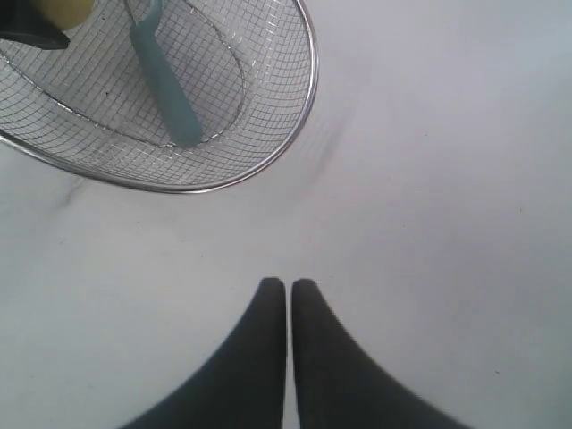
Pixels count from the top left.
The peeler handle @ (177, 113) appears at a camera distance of 13 inches.
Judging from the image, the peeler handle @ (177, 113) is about 4 inches long.
